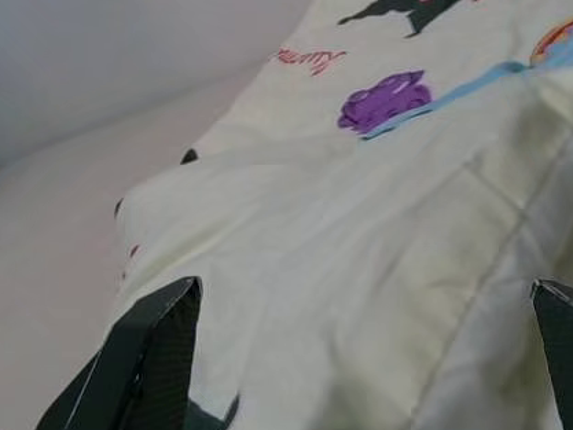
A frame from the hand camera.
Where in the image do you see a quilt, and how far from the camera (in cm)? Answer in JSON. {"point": [433, 315], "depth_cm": 15.3}
